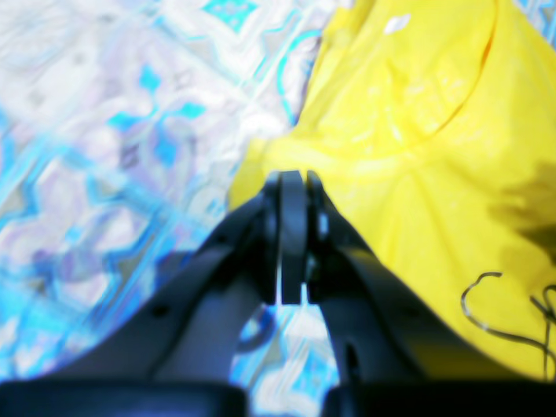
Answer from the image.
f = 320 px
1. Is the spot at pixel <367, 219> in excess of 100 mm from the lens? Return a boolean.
true
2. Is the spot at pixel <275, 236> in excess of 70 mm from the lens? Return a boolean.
true
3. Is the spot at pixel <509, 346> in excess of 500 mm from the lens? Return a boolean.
false
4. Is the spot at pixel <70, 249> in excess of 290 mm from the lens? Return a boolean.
false
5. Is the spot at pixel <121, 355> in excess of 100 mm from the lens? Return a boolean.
false
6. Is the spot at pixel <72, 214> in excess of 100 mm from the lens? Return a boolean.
true
